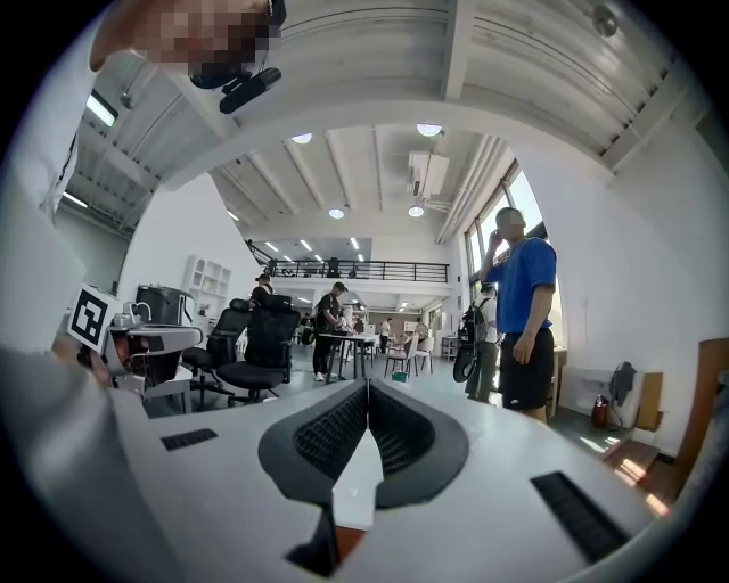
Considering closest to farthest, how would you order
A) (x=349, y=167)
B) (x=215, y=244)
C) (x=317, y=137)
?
(x=215, y=244) < (x=317, y=137) < (x=349, y=167)

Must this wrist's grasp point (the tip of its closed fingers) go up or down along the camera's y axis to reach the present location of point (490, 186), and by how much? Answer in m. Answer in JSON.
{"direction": "up", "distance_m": 3.103}

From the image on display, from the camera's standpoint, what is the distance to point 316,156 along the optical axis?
5.235m

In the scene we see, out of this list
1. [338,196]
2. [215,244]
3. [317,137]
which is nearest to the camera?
[215,244]

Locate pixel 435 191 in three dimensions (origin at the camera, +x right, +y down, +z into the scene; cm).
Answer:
(237.2, -351.7, 532.9)

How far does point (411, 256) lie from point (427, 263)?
2.581ft

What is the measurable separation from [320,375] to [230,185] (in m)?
8.708

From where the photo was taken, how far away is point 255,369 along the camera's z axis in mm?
1321

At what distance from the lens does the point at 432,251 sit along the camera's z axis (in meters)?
7.581

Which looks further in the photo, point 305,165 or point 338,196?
point 338,196

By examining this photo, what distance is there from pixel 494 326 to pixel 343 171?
6862mm

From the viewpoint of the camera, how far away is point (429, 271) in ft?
24.419

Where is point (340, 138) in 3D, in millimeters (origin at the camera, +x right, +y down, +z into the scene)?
(-943, -5083, 4528)

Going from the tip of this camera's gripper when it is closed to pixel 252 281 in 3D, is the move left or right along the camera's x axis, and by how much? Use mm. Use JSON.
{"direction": "left", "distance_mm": 3485}

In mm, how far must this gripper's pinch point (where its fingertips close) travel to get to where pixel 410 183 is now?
6437

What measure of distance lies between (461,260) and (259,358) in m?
6.739

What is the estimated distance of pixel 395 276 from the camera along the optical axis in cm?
759.6

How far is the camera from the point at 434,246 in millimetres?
7594

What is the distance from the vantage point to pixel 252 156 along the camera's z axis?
4582 mm

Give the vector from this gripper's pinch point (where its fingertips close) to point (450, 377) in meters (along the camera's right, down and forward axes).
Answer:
(1.841, 1.876, 3.281)

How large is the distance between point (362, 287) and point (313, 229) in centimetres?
395.2

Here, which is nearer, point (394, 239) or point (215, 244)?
point (215, 244)

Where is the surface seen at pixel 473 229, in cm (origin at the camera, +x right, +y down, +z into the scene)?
(396.9, -235.0, 570.1)

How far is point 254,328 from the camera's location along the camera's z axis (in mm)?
1669

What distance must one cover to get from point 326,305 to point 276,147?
616.0cm

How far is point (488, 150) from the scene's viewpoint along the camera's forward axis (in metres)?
3.045

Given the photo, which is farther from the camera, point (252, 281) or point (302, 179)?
point (302, 179)
